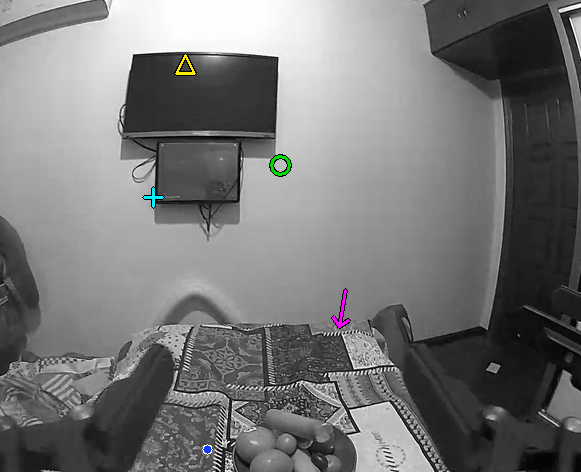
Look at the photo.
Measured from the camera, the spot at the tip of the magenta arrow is 0.87 m away.
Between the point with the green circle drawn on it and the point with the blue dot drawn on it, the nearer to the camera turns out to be the point with the blue dot drawn on it.
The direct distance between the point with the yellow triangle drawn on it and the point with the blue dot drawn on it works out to 1.51 m.
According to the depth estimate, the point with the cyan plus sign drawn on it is 1.41 m from the camera.
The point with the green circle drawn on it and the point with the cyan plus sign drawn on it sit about 0.64 m from each other.
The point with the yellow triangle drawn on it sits 1.29 m from the camera.
